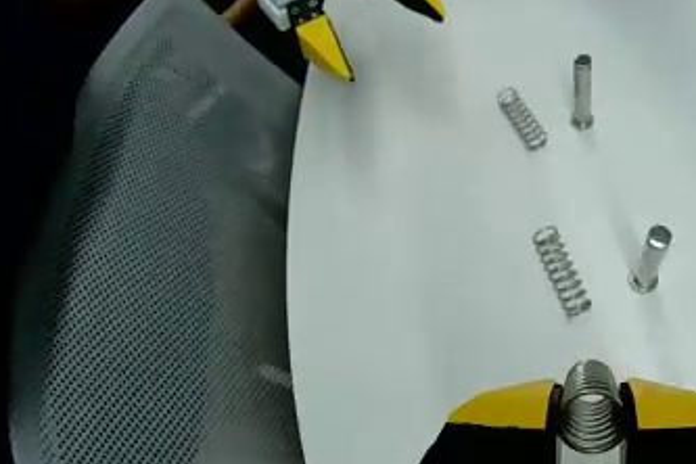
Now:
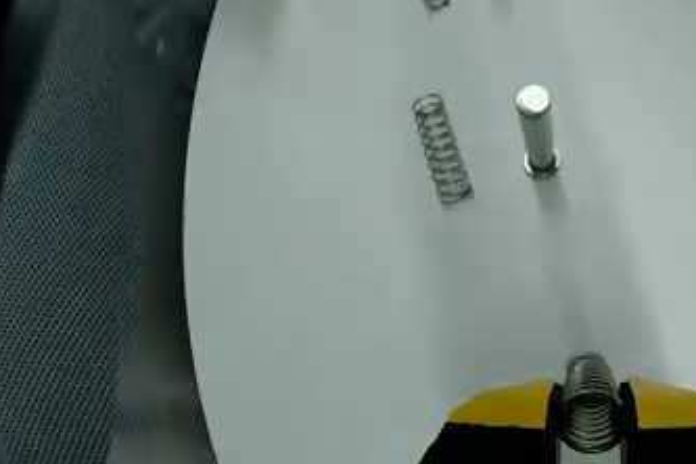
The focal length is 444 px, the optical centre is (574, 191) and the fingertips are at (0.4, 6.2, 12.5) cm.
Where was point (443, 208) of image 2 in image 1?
[567, 318]
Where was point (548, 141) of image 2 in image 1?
[654, 265]
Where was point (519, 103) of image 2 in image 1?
[648, 243]
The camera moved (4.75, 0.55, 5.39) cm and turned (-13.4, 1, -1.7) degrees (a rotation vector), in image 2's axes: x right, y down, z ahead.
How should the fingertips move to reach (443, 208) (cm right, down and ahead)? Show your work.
In image 1: (567, 318)
Lens distortion: small
Corrected for the turn = (567, 318) rotated by (13.4, -1, 1.7) degrees = (558, 211)
Parallax in x = 558 − 443 = 115 px
Pixels from centre = 558 − 574 = -16 px
Depth = (focal length × move right − pixels from centre × move ahead) ÷ parallax = (444 × 4.75 − (-16) × 5.39) ÷ 115 = (2109 − (-86.24)) ÷ 115 = 2195.24 ÷ 115 = 19.1 cm
Right of the camera ≈ -5.8 cm
Down from the camera ≈ 0.7 cm
Offset = (right, down, depth) − fingertips = (-5.8, 0.7, 19.1) − (0.4, 6.2, 12.5) = (-6.2, -5.5, 6.6) cm
Between the fingers? no
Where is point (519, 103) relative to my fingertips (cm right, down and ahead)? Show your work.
In image 1: (648, 243)
Lens distortion: small
Corrected for the turn = (648, 243) rotated by (13.4, -1, 1.7) degrees = (640, 141)
Parallax in x = 640 − 519 = 121 px
Pixels from centre = 640 − 574 = 66 px
Depth = (focal length × move right − pixels from centre × move ahead) ÷ parallax = (444 × 4.75 − 66 × 5.39) ÷ 121 = (2109 − 355.74) ÷ 121 = 1753.26 ÷ 121 = 14.5 cm
Right of the camera = (x − centre x) × depth ÷ focal length = (519 − 574) × 14.5 ÷ 444 = -1.8 cm
Down from the camera = (y − centre y) × depth ÷ focal length = (103 − 191) × 14.5 ÷ 444 = -2.9 cm
Offset = (right, down, depth) − fingertips = (-1.8, -2.9, 14.5) − (0.4, 6.2, 12.5) = (-2.2, -9.1, 2.0) cm
Between the fingers? no
